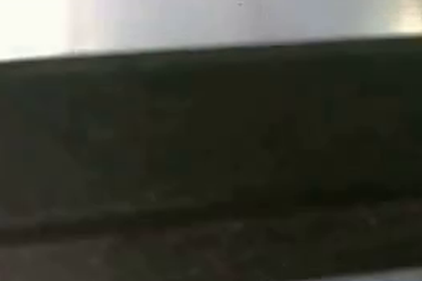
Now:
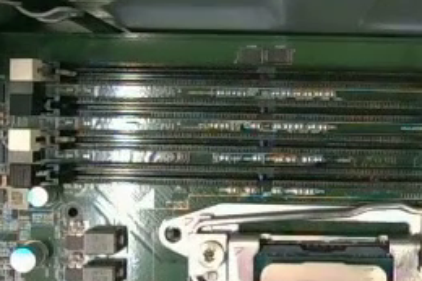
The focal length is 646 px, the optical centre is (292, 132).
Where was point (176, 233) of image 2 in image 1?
out of view
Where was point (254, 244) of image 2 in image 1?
out of view
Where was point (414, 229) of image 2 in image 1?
out of view
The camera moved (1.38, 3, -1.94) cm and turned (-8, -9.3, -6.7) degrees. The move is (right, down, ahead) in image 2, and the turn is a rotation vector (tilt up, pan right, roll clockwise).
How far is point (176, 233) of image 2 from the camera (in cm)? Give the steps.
Same point in image 1: out of view, so can't triangulate
Depth ≈ 20.6 cm
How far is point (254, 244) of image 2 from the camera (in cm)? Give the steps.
Same point in image 1: out of view, so can't triangulate
Depth ≈ 19.8 cm
